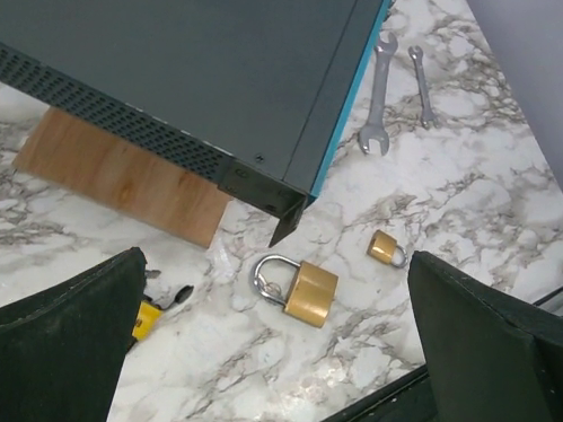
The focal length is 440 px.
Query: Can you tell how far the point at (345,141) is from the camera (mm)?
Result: 621 mm
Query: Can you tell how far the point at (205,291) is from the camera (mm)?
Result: 500 mm
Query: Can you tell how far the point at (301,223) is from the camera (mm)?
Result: 562 mm
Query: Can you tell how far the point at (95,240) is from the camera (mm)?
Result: 479 mm
